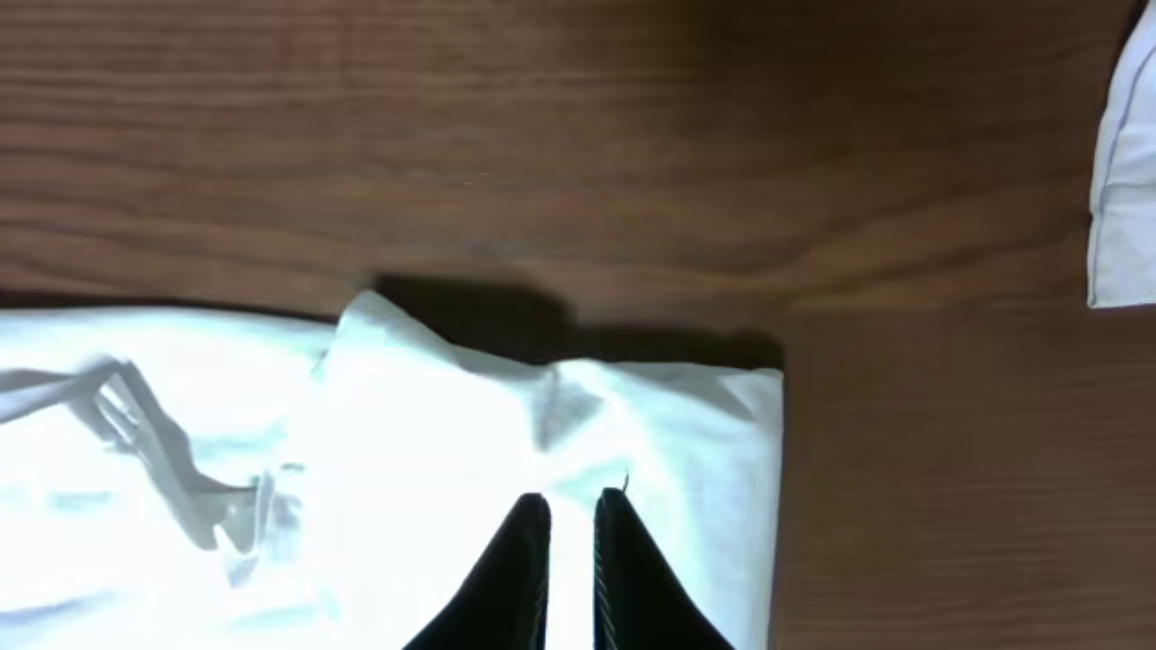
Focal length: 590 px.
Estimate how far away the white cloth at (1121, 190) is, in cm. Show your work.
True size ≈ 9.1 cm
Endpoints: (1121, 56), (1121, 306)
Size in the image = 306 - 56 = 250 px
Distance = focal length * true size / size in the image = 590 * 9.1 / 250 = 21.5 cm
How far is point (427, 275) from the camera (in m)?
0.23
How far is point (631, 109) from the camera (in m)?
0.22
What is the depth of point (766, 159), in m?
0.22
